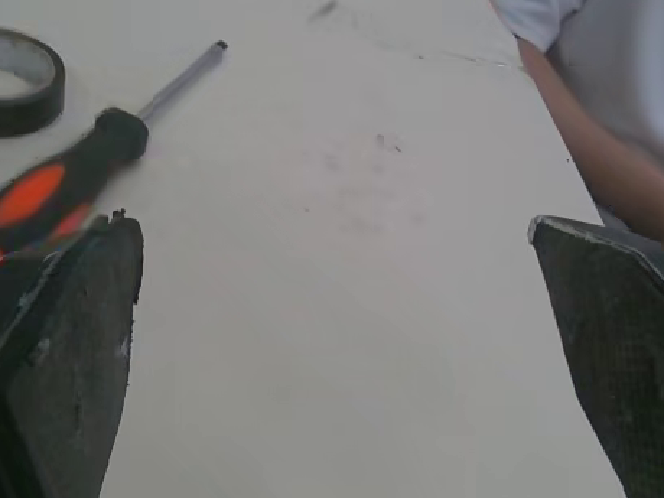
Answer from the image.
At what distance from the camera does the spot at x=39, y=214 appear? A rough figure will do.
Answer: It's roughly 17 centimeters from the lens.
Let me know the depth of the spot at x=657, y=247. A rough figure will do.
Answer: Its depth is about 8 centimeters.
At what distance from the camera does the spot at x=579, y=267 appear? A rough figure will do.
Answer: Maybe 9 centimeters.
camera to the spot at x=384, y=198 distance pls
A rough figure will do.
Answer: That's 27 centimeters.
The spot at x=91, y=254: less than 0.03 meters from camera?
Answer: No
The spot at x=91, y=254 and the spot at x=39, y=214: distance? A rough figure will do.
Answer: Straight line: 12 centimeters.
